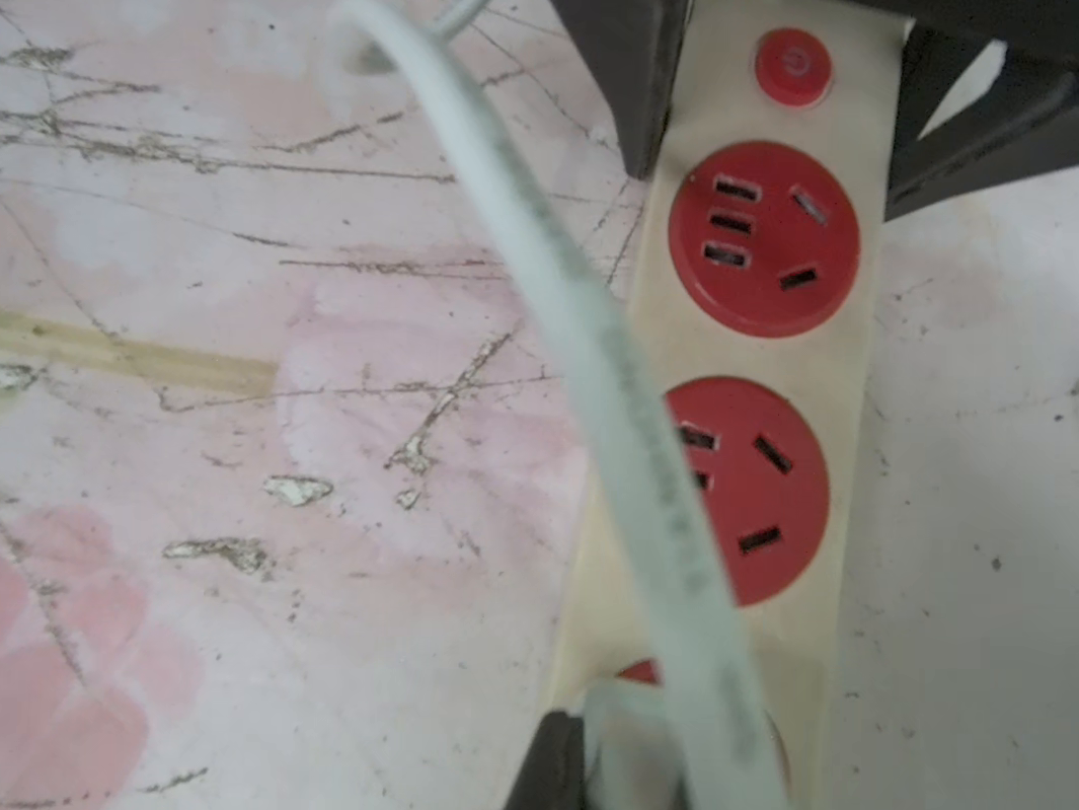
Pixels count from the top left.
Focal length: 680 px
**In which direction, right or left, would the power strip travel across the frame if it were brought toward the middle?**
left

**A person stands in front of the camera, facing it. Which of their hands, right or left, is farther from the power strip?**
right

